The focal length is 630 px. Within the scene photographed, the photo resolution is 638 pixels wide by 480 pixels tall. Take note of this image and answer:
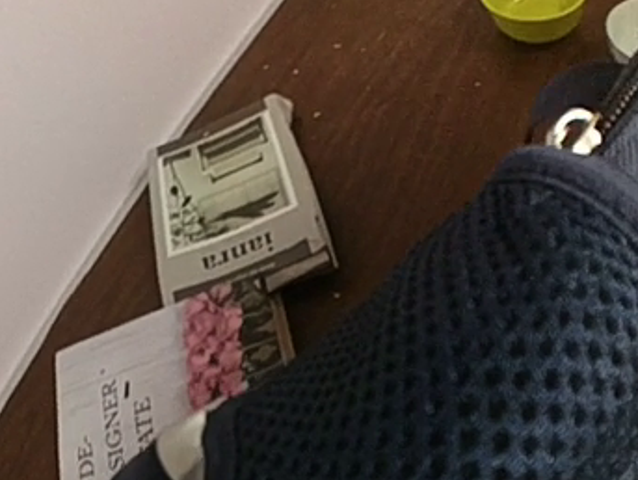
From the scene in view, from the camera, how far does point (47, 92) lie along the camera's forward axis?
603 mm

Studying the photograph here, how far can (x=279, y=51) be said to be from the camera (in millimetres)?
761

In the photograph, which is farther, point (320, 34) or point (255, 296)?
point (320, 34)

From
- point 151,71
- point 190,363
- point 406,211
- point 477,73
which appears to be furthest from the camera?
point 151,71

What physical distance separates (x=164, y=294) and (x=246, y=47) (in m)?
0.388

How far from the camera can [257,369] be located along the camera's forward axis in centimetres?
46.8

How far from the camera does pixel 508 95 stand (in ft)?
1.960

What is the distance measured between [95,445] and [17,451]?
14.4cm

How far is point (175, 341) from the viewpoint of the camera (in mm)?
510

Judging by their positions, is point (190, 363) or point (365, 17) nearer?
point (190, 363)

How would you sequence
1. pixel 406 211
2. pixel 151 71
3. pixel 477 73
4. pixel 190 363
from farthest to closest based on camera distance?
pixel 151 71, pixel 477 73, pixel 406 211, pixel 190 363

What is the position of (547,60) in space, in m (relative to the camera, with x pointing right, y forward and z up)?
(0.237, 0.606, 0.187)

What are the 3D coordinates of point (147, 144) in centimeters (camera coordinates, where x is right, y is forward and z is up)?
(-20.3, 72.9, 11.8)

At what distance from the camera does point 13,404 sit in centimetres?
59.0

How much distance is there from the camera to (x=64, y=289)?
2.169ft

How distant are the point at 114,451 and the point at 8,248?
10.40 inches

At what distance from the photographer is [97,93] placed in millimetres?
656

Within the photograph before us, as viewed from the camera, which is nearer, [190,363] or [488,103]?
[190,363]

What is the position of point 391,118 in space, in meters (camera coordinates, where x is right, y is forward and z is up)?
(0.075, 0.630, 0.124)

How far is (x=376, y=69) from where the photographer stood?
68.0 cm

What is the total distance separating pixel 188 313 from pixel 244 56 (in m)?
0.395

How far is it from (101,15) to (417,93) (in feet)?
1.151
